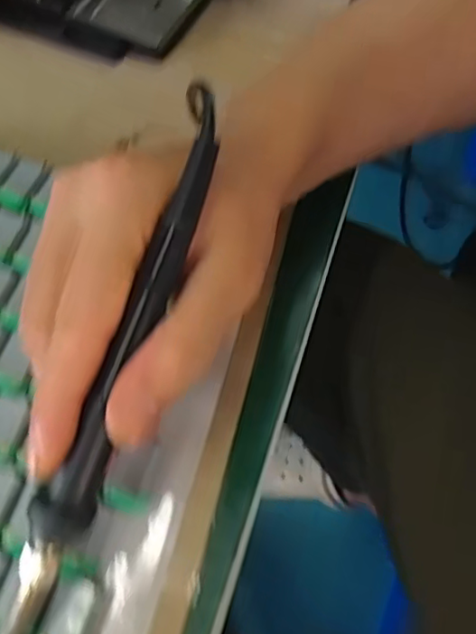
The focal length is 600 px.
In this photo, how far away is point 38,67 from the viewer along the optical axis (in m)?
0.357

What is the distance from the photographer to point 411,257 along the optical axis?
51.9 cm

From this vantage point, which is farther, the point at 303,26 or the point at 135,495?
the point at 303,26

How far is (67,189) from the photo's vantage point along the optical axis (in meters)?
0.212

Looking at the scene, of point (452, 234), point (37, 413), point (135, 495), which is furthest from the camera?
point (452, 234)

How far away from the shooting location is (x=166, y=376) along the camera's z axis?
198 mm

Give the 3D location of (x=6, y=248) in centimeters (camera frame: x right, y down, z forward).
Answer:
(-11.4, -3.4, 29.5)

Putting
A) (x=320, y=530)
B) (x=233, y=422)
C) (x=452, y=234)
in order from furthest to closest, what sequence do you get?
(x=452, y=234) > (x=320, y=530) > (x=233, y=422)

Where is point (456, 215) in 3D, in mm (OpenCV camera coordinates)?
(436, -204, 1170)

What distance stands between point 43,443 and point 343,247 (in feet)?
1.173

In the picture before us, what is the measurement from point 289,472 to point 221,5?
70.6 cm

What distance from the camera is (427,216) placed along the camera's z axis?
118.3cm

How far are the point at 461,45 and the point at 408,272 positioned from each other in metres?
0.238

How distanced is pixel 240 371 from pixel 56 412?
105 mm

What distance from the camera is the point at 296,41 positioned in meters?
0.345

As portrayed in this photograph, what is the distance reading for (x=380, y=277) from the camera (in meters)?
0.500

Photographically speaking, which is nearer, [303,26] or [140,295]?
[140,295]

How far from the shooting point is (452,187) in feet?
3.646

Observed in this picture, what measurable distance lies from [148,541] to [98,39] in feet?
0.932

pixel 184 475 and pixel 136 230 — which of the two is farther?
pixel 184 475

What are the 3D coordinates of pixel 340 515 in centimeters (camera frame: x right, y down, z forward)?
(14.3, 27.0, 88.8)

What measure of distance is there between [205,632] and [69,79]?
296 millimetres

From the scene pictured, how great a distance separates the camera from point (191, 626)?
254 millimetres
